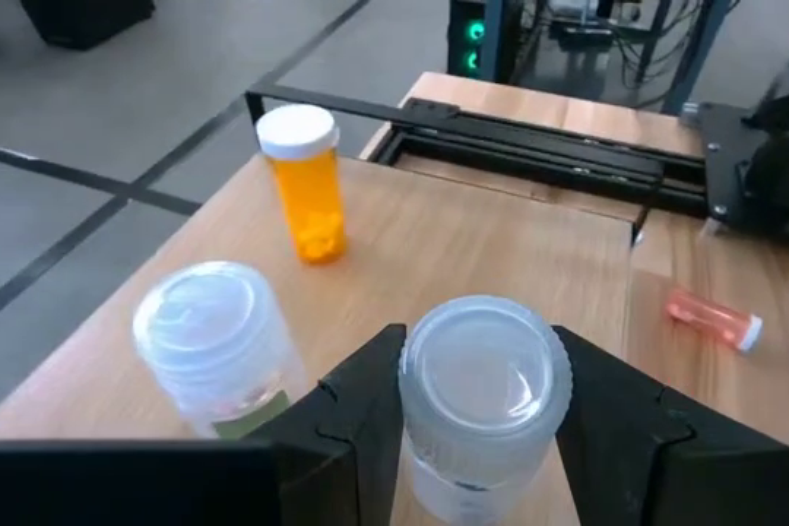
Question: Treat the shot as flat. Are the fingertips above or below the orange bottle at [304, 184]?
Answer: below

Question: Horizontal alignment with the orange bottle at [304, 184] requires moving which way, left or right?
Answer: left

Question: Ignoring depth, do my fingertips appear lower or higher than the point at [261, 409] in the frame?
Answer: higher

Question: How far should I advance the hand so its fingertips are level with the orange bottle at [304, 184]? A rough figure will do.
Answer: 3 inches

